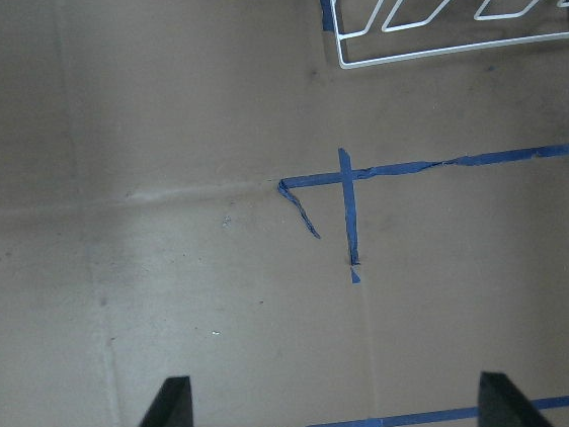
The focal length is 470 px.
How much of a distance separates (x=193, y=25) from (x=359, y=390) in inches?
14.95

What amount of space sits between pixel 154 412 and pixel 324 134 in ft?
1.146

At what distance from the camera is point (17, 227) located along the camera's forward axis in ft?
1.496

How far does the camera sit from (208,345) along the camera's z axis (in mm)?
456

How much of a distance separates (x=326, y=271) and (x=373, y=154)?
120 millimetres

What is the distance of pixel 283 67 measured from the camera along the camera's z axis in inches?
17.30

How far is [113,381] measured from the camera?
0.461 metres

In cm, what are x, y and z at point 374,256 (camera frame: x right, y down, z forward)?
(8.5, 4.1, 44.6)

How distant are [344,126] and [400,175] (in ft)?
0.228

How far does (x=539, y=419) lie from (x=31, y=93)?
1.572ft

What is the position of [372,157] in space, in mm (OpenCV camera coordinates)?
(82, -53, 441)

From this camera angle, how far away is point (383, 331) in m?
0.449

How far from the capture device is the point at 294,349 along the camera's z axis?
17.83 inches

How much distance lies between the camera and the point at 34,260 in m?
0.457

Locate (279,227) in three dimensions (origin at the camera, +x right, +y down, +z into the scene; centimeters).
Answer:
(-0.4, 1.3, 44.7)

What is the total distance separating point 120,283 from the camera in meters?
0.456

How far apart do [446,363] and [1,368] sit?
0.433 meters

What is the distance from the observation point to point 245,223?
0.448 meters
